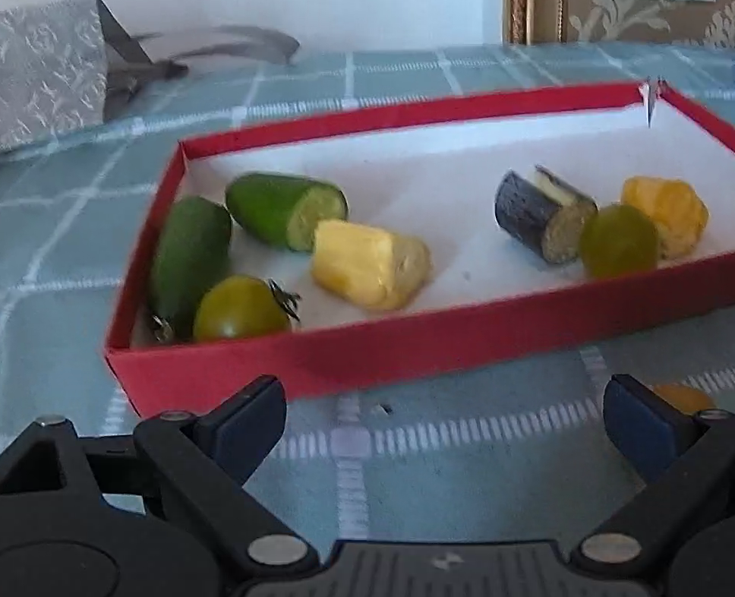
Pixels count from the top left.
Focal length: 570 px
- which one is more distant the spot at (11, 222) or the spot at (604, 490)
A) the spot at (604, 490)
B) the spot at (11, 222)
- B) the spot at (11, 222)
- What's the distance to the spot at (223, 64) from the camera position?
A) 57 centimeters
B) 40 centimeters
- A) 57 centimeters
- what is distance of the spot at (94, 47) to the camera
A) 24 centimeters
B) 42 centimeters
C) 14 centimeters
- B) 42 centimeters
- Judging from the image, how far is the spot at (201, 263) from the spot at (11, 222)?
A) 34 centimeters
B) 21 centimeters
C) 54 centimeters
D) 13 centimeters
- B) 21 centimeters
